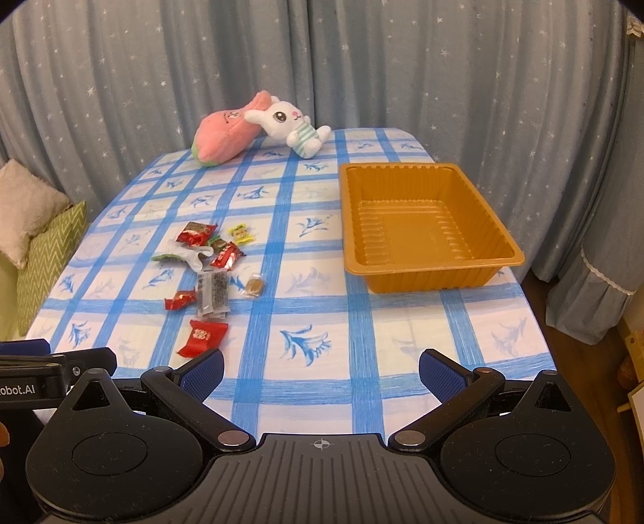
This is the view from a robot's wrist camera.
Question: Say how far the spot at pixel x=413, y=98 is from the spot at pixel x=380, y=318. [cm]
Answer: 79.7 cm or so.

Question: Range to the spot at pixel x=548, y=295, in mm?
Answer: About 1201 mm from the camera.

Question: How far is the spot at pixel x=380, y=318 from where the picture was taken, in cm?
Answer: The depth is 34.0 cm.

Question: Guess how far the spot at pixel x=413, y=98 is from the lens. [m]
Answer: About 0.795 m.

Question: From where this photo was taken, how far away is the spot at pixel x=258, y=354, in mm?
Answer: 318 mm.

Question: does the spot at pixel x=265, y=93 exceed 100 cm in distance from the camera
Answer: no

